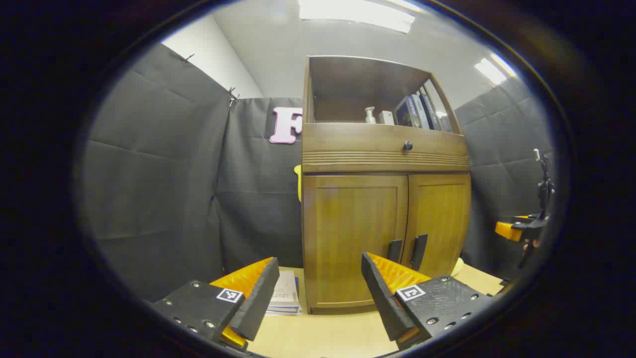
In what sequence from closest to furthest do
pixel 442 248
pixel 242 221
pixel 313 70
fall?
pixel 442 248, pixel 313 70, pixel 242 221

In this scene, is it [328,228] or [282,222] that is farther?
[282,222]

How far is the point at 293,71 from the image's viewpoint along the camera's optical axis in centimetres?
165.7

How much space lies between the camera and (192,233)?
0.61 meters

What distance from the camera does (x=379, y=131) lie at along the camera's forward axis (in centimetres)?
34.5

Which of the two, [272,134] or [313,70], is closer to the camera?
[313,70]

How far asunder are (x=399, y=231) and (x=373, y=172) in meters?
0.17

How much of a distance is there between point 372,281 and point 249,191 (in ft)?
3.09

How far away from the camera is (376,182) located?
0.34 metres

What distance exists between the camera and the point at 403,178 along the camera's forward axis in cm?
33.2

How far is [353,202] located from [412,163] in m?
0.18

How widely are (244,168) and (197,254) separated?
2.201ft

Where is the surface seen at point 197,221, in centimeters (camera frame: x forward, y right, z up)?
(67.3, -66.0, -25.3)

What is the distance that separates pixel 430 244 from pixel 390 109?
0.76m

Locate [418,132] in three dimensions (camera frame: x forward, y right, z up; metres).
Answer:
(0.339, 0.269, 0.147)

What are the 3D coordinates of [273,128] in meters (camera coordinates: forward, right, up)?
(0.962, -0.286, 0.390)

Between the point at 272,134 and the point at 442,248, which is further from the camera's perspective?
the point at 272,134

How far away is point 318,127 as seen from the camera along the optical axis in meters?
0.35

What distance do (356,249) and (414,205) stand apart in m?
0.18

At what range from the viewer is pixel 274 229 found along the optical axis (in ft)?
2.94

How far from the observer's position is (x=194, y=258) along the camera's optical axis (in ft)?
1.87

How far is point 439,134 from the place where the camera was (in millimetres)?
337

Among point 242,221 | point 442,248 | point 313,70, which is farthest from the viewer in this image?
point 242,221
